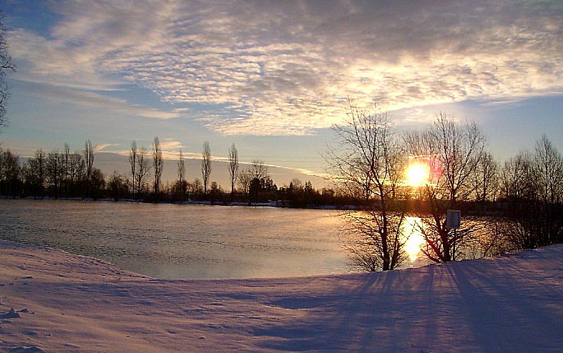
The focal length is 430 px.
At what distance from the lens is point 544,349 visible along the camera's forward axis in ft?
16.2

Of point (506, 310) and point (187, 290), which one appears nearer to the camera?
point (506, 310)

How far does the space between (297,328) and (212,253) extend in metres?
15.4

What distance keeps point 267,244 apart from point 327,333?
19601 mm

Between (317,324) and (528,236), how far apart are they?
22.4 m

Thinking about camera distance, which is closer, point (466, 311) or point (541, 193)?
point (466, 311)

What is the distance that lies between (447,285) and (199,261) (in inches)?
467

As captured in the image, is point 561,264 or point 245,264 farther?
point 245,264

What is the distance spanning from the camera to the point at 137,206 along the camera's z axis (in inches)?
2573

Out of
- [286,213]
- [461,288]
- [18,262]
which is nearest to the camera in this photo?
[461,288]

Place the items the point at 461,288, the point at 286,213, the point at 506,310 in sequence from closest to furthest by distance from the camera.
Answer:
the point at 506,310
the point at 461,288
the point at 286,213

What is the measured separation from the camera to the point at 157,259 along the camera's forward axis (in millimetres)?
18308

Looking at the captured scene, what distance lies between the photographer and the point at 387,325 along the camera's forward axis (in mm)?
6005

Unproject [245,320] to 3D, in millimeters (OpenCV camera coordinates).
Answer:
(-526, 2079, 6249)

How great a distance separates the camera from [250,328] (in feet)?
19.3

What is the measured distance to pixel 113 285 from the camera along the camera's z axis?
839 centimetres

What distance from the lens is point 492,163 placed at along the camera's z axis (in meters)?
18.8

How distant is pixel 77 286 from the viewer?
26.2 feet

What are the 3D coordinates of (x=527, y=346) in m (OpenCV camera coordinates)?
(2.87, 1.98, 5.05)

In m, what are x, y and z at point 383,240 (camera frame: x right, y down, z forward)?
(3.87, 2.44, 16.50)

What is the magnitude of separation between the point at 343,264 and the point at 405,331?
45.1 feet

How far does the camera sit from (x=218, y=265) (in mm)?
17575

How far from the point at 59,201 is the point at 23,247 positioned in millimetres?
67937
